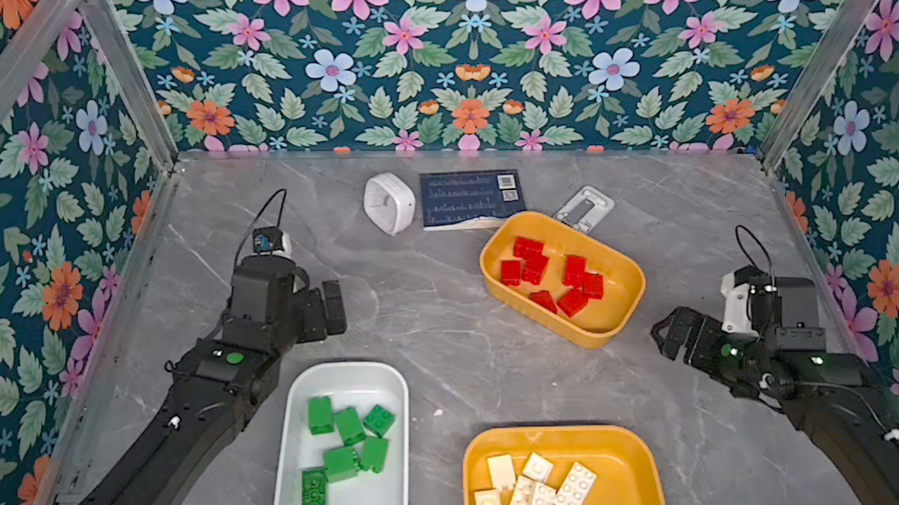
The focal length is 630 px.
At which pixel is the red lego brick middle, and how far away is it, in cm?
(574, 267), 103.5 cm
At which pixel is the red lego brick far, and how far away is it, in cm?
(530, 252), 105.2 cm
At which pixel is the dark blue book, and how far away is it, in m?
(449, 200), 1.139 m
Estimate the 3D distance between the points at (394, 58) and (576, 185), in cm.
40.5
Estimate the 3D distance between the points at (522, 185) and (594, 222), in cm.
15.0
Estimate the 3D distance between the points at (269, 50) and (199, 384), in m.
0.673
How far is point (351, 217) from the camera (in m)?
1.133
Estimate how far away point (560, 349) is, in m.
0.963
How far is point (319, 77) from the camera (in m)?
1.128
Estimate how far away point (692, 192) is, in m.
1.166
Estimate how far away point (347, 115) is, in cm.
118.8
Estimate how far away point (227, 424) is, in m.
0.560
